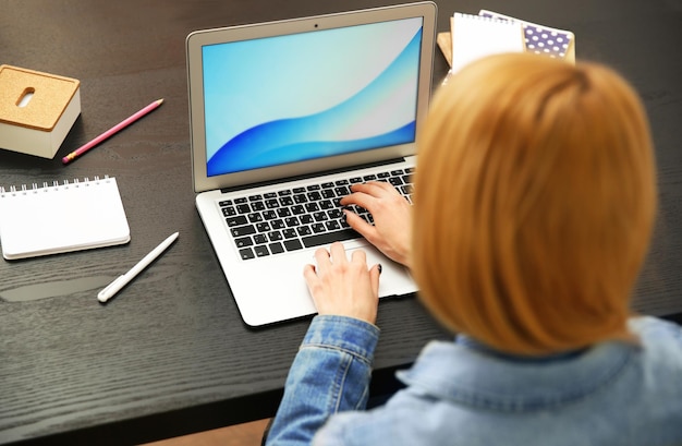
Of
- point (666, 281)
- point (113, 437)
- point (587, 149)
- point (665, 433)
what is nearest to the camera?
point (587, 149)

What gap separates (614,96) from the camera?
0.66 metres

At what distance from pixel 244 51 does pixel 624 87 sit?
1.91 ft

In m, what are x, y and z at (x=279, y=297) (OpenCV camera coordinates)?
(-0.07, 0.09, 1.07)

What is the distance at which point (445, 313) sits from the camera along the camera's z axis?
73 cm

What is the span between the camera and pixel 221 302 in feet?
3.50

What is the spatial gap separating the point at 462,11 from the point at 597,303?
1009 mm

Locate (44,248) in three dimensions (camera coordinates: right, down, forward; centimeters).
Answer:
(-37, 3, 110)

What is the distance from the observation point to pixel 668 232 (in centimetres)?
120

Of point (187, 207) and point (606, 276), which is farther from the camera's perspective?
point (187, 207)

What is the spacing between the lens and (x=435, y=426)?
2.41 feet

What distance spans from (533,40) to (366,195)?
19.4 inches

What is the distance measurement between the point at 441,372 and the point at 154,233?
53 centimetres

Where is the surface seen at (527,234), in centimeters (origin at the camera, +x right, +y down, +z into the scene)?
(14, 1, 67)

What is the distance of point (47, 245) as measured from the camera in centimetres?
111

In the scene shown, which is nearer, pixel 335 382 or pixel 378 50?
pixel 335 382

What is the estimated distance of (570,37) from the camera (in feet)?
4.86

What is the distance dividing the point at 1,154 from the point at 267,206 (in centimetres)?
40

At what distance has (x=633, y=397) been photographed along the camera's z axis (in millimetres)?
740

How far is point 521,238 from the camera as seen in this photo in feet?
2.19

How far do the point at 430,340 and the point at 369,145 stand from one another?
341mm

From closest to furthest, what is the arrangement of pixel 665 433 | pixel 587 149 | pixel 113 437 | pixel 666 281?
pixel 587 149 → pixel 665 433 → pixel 113 437 → pixel 666 281

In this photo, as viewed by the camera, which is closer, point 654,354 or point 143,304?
point 654,354
